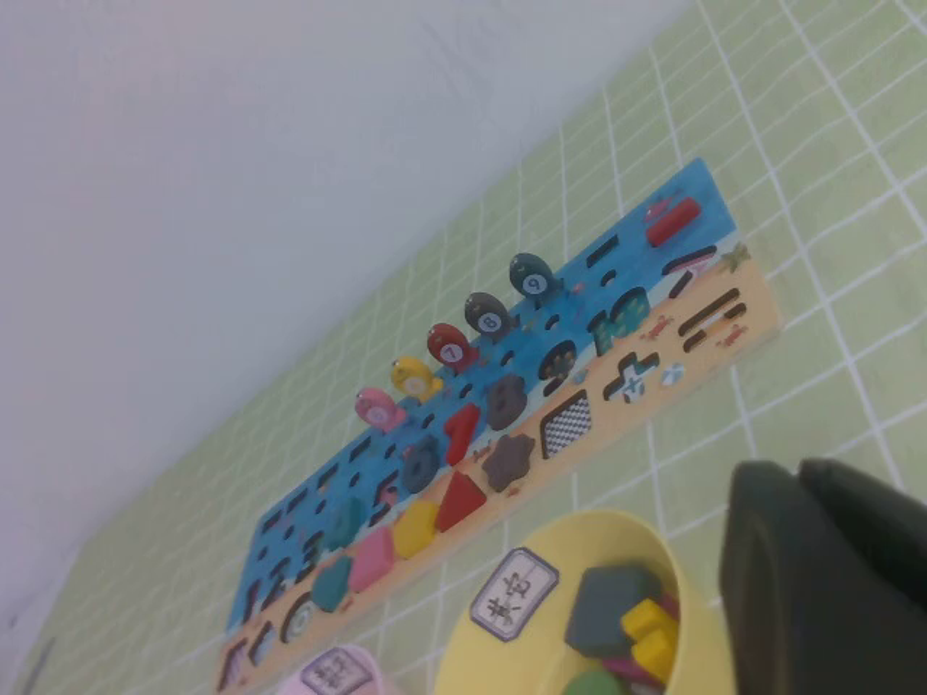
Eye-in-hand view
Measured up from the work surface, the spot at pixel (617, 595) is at 0.026 m.
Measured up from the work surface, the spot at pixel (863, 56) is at 0.000 m.
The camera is 0.255 m above the work surface.
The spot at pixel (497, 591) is 0.037 m above the work surface.
